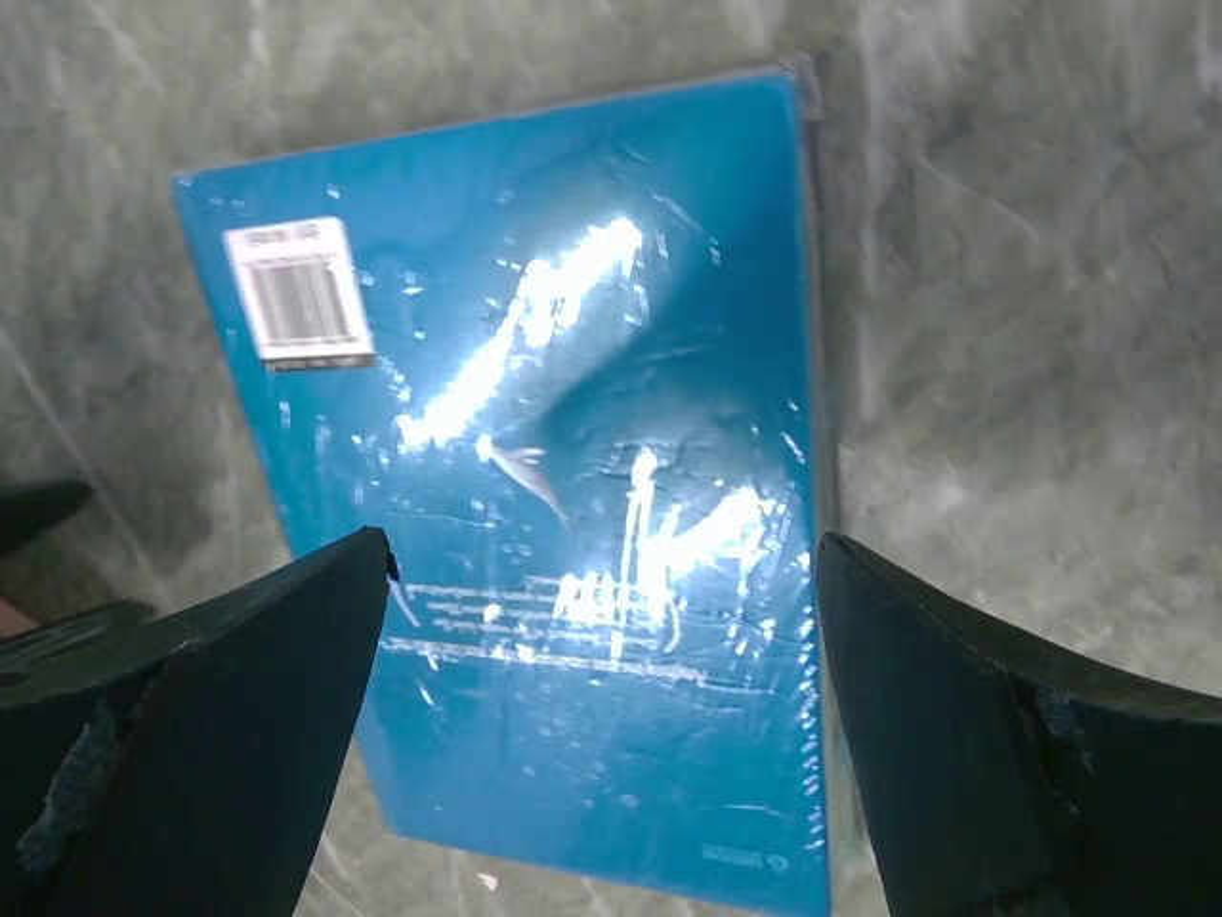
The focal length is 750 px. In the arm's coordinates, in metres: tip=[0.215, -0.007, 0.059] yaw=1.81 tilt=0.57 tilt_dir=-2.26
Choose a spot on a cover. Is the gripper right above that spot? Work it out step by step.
Cover: pixel (516, 339)
Where the gripper would land: (643, 492)
Gap right in the image ≈ -0.030 m
Gap up in the image ≈ 0.033 m
Image right, in the arm's axes = (cos(yaw), sin(yaw)) = (cos(1.81), sin(1.81)) = (-0.237, 0.972)
Image up, in the arm's axes = (-sin(yaw), cos(yaw)) = (-0.972, -0.237)
Move = gap right * image right + gap up * image up = -0.030 * (-0.237, 0.972) + 0.033 * (-0.972, -0.237) = (-0.025, -0.037) m
Target = tip + move = (0.215, -0.007) + (-0.025, -0.037) = (0.190, -0.044) m
Length of the move = sqrt((-0.025)^2 + (-0.037)^2) = 0.045 m
Lined up (within 0.02 m)? 0.045 >= 0.02, so no
